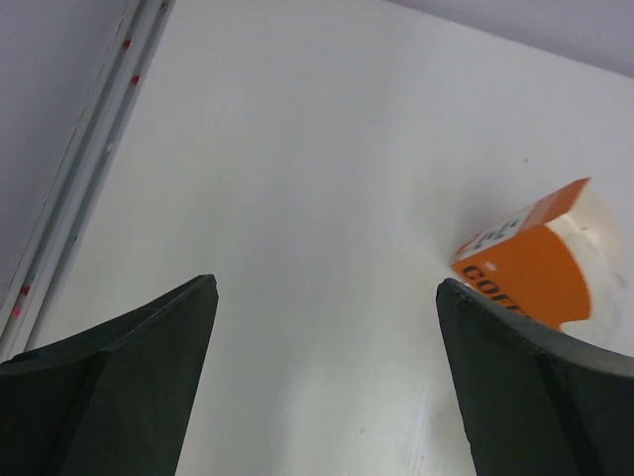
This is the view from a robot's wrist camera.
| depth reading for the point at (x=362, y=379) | 36 cm |
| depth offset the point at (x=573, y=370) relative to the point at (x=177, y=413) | -5 cm |
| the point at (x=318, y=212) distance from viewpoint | 40 cm |
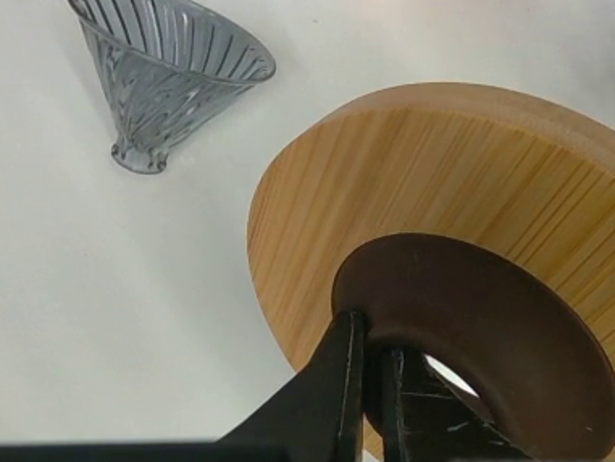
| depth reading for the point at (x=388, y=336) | 12 cm |
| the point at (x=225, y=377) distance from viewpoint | 39 cm |
